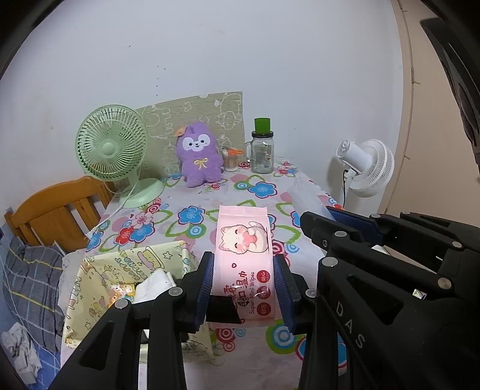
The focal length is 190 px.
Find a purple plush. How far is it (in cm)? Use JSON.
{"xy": [197, 153], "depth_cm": 55.1}
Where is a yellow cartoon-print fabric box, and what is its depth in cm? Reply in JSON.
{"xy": [125, 267], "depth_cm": 24.3}
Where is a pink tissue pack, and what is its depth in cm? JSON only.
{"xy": [244, 255], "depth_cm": 12.1}
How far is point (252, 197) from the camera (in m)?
0.51
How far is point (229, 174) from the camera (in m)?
0.64
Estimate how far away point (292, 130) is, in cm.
70.8
